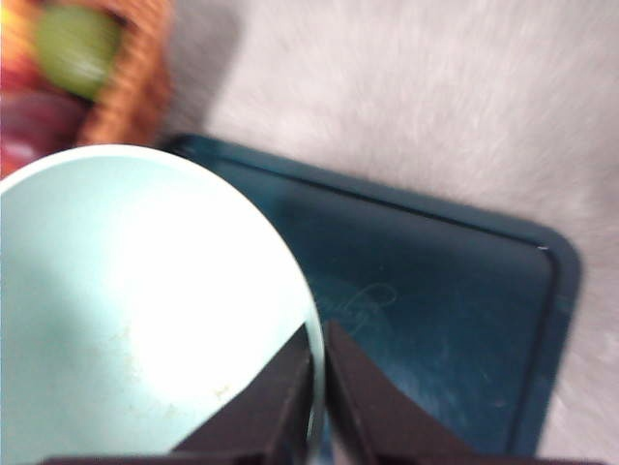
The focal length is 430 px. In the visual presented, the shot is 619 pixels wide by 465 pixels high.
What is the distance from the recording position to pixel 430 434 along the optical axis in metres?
0.070

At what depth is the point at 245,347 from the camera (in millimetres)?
161

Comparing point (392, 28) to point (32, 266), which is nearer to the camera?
point (32, 266)

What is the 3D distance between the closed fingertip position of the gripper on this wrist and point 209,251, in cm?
5.8

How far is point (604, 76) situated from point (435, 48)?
0.100 m

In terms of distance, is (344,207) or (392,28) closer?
(344,207)

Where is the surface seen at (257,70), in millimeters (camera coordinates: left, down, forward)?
(42, -113, 306)

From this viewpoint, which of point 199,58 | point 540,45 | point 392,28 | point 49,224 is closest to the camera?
point 49,224

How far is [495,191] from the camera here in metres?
0.256

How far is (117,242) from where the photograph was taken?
15.5cm

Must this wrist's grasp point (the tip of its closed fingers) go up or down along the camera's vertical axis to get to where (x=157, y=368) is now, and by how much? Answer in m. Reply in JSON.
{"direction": "down", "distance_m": 0.022}

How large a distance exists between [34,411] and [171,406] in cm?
4.4

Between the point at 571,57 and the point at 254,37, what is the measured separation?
20.7 cm

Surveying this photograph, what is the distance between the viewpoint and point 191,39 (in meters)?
0.322

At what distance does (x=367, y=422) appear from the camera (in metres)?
0.074

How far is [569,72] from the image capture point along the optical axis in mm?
265

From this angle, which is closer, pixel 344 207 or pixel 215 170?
pixel 344 207

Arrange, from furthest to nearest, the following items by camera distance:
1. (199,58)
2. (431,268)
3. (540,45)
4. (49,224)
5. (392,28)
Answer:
(199,58), (392,28), (540,45), (431,268), (49,224)

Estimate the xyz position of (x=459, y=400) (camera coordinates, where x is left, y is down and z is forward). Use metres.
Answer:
(-0.076, 0.090, 0.233)

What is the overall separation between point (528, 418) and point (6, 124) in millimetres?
324

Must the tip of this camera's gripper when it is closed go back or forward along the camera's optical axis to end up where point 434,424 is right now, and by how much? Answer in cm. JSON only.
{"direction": "back", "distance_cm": 5.0}

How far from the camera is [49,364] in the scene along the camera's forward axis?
153 millimetres

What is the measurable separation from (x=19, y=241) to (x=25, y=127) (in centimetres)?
14.4

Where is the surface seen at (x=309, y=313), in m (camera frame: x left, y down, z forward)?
(0.002, 0.020, 0.105)

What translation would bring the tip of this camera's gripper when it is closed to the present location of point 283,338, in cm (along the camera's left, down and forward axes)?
(1.2, 0.7, 2.6)

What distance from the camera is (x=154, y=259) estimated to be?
0.162 meters

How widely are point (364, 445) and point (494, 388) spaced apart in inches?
7.42
